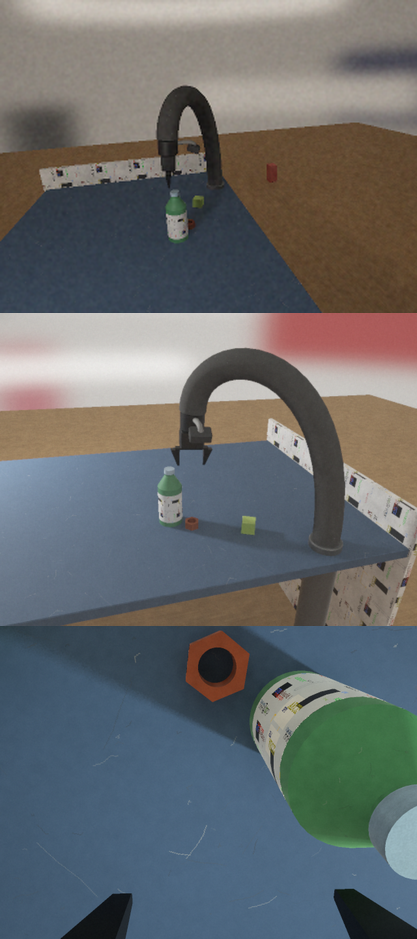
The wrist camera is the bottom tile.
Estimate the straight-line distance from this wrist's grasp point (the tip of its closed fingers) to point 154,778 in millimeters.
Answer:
181

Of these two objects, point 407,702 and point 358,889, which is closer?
point 407,702

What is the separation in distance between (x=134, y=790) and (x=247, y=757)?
0.296ft

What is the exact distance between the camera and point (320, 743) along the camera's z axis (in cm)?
16.5

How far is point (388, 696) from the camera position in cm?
28.8

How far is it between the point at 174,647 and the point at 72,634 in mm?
67

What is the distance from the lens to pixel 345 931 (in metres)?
0.369

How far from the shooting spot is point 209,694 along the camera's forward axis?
261 millimetres

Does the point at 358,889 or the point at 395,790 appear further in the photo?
the point at 358,889

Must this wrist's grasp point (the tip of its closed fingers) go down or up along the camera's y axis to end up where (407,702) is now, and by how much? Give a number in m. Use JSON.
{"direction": "up", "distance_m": 0.097}

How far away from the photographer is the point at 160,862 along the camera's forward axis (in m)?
0.332

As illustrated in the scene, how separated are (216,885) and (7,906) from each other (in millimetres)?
181

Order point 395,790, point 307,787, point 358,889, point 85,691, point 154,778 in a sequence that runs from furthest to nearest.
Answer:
point 358,889
point 154,778
point 85,691
point 307,787
point 395,790

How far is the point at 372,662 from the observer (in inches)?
10.94

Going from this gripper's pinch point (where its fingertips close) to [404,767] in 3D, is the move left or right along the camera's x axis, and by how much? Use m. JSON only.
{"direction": "right", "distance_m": 0.064}

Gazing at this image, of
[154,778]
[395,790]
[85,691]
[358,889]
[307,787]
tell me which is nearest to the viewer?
[395,790]

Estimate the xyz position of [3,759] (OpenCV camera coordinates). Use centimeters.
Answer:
(-15.1, -1.7, 29.2)

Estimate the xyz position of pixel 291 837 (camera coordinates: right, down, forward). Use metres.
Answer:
(0.069, 0.046, 0.329)

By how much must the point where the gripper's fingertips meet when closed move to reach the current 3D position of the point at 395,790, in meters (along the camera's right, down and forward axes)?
(0.056, -0.035, 0.002)

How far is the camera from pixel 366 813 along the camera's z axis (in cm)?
14.7

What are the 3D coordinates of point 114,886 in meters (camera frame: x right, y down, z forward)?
(-0.080, 0.089, 0.339)

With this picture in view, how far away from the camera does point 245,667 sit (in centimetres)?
25.5

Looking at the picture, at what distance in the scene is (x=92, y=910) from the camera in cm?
34.7

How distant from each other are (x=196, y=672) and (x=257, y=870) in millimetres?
175

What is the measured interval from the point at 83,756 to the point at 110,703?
4.5 cm

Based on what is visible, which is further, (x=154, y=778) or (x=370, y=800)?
(x=154, y=778)

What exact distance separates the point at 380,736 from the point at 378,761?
12 mm
